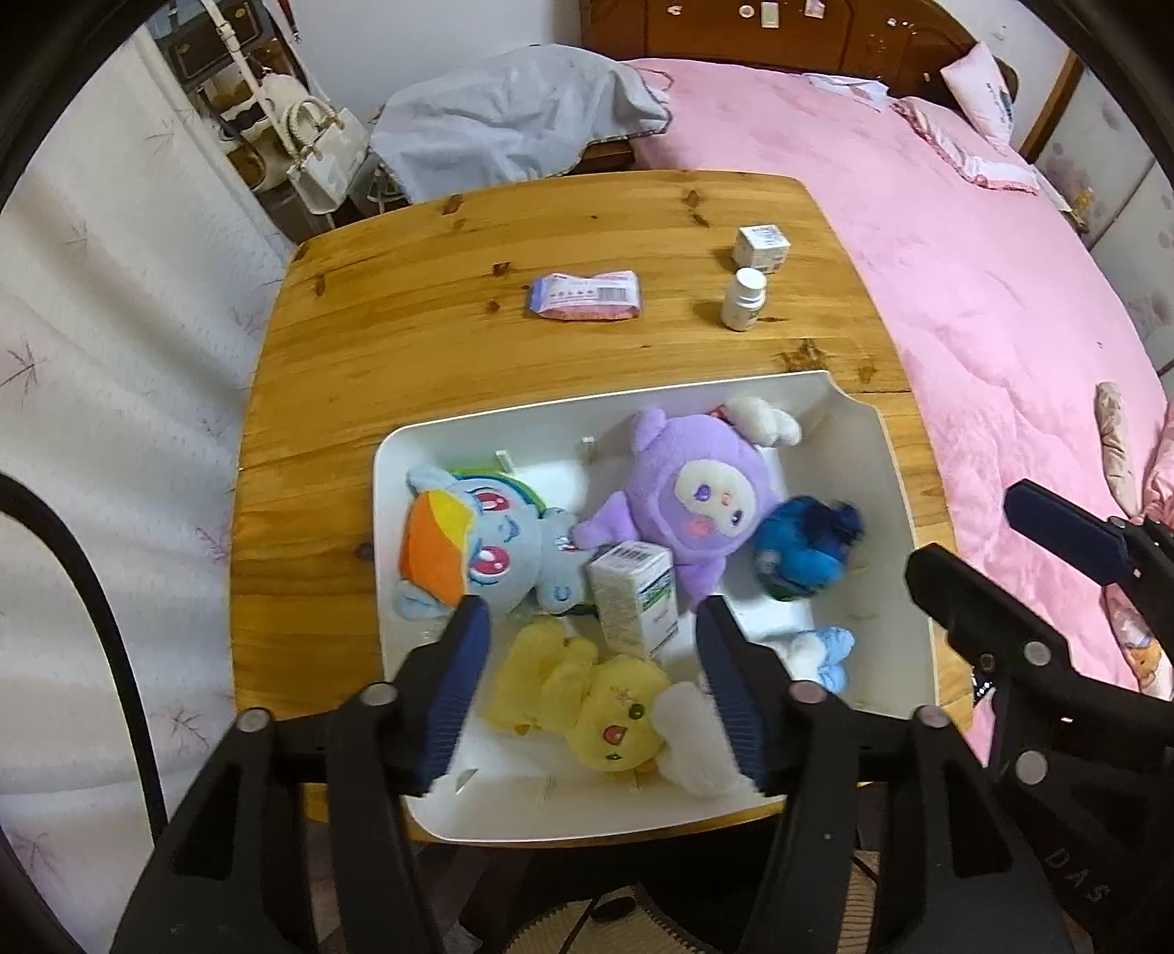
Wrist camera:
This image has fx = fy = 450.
The small white box located at (764, 246) would fall on which page of a book spread, right or left, if the image is printed as-is?
Answer:
Right
Suppose the picture is spun 180°: on which side of the white pill bottle located at (745, 299) does the blue pony plush located at (478, 551) land, right or left?
Answer:
Right
